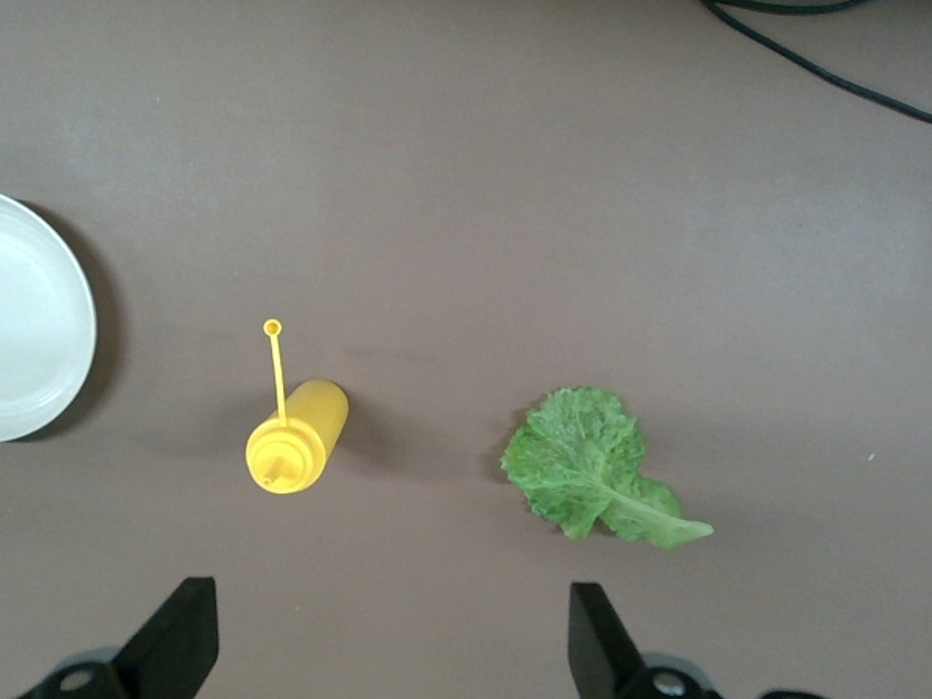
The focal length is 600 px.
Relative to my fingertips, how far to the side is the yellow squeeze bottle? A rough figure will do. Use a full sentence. Centering the tool tip on the yellow squeeze bottle calls for a sideways translation of 3 inches to the left.
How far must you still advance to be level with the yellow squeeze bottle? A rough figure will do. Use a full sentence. The approach depth from the fingertips to the yellow squeeze bottle is about 7 inches.
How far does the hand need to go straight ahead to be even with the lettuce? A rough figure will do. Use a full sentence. Ignoring sideways offset, the lettuce is ahead of the fingertips along the approach axis by 12 inches.
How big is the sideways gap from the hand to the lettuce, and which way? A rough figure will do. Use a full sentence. The left-right offset of the lettuce with respect to the end effector is 5 inches to the right.
